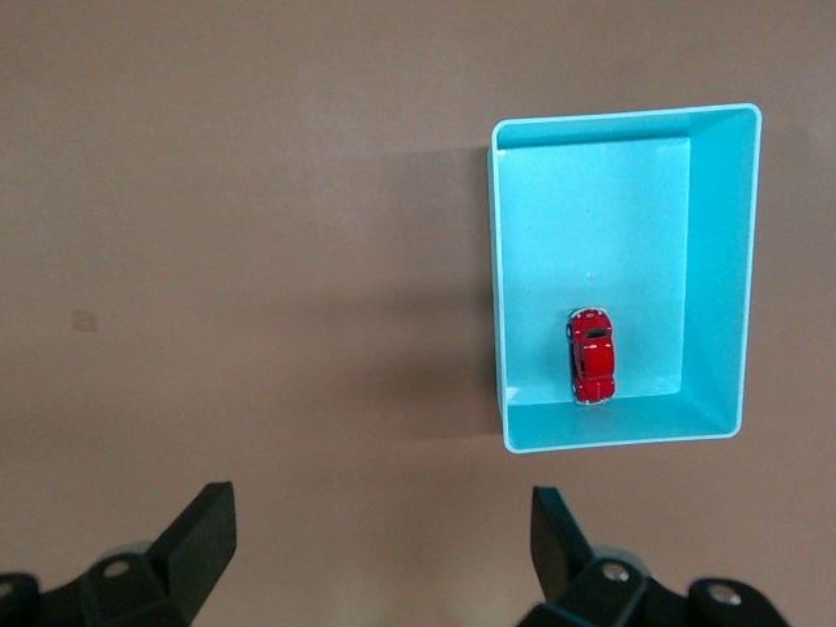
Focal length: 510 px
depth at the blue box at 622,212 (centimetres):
56
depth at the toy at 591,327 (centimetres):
56
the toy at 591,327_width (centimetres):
4
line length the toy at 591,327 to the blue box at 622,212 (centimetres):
13
